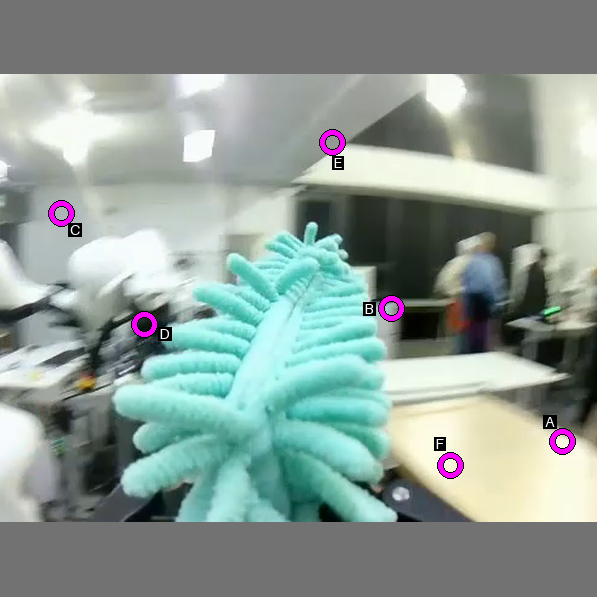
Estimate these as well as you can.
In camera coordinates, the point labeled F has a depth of 0.39 meters.
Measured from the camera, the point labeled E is 4.29 meters away.
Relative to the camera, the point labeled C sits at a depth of 5.93 meters.
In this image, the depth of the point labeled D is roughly 0.65 meters.
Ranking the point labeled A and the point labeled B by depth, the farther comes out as the point labeled B.
